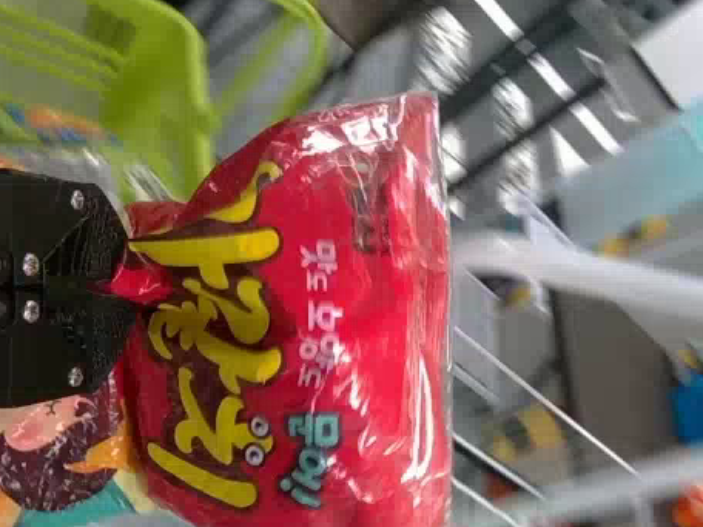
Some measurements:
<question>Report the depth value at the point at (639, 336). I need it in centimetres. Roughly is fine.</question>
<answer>The depth is 146 centimetres.</answer>
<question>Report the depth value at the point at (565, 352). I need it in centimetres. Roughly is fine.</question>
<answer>The depth is 115 centimetres.</answer>
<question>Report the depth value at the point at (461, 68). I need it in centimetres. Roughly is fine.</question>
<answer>The depth is 370 centimetres.</answer>
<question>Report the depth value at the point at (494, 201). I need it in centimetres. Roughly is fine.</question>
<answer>The depth is 305 centimetres.</answer>
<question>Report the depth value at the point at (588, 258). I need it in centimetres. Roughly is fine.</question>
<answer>The depth is 31 centimetres.</answer>
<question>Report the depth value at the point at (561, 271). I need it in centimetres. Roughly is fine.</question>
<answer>The depth is 30 centimetres.</answer>
